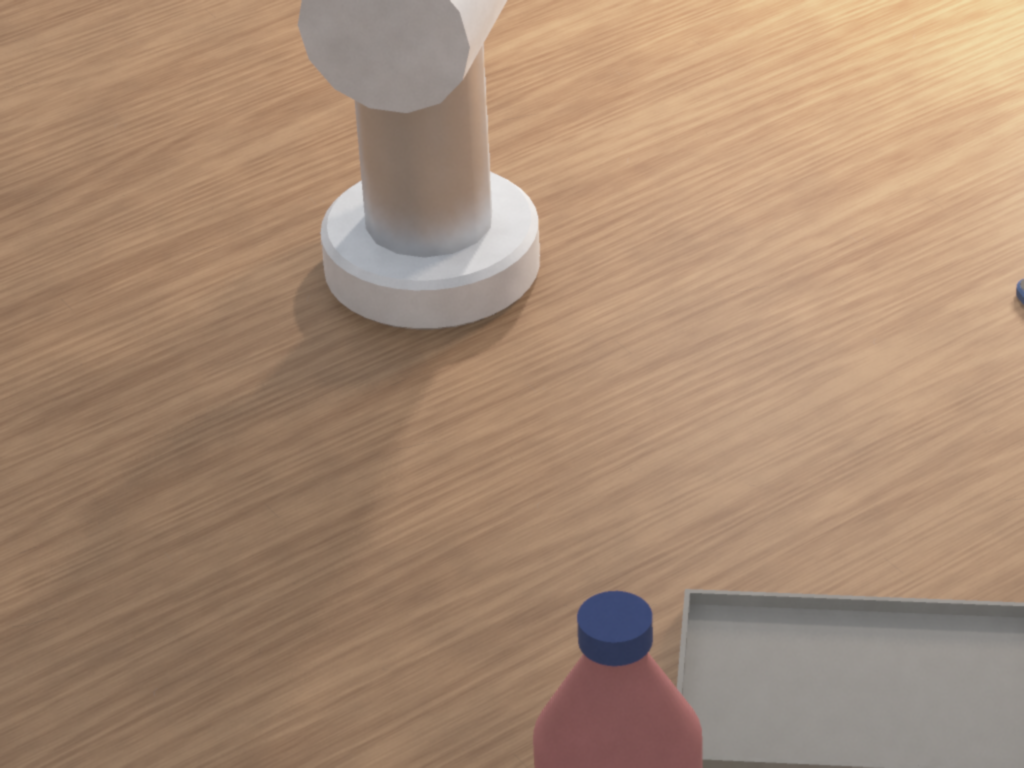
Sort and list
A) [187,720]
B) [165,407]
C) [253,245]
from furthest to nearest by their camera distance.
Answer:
[253,245] → [165,407] → [187,720]

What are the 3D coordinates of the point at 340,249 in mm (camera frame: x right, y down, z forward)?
(-99, -78, 1668)

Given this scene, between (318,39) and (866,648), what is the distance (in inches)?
17.47

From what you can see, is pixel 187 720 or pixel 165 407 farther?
pixel 165 407

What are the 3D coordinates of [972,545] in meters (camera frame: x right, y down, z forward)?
(0.239, 0.084, 1.498)

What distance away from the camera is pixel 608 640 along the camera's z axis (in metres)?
1.133

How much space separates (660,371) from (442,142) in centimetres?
17.7

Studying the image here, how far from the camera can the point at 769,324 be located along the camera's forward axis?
1654 millimetres

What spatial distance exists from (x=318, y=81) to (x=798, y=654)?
614 mm

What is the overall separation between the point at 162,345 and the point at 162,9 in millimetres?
377

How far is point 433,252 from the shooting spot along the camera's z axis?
165.7 centimetres

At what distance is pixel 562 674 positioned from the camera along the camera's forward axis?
1435 mm

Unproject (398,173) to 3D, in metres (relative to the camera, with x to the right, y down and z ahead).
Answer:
(-0.064, -0.119, 1.626)

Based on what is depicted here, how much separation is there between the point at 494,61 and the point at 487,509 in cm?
44.8

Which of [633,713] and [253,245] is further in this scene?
[253,245]

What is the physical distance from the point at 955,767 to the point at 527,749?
0.671 ft

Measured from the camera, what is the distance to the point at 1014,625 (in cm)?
144.6

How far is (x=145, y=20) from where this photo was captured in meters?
1.946

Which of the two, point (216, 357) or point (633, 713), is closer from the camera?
point (633, 713)

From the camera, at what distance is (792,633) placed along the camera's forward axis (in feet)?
4.748

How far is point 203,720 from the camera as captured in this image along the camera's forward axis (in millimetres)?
1420

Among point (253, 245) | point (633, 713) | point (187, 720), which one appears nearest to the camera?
point (633, 713)

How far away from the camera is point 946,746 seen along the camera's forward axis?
1382 mm
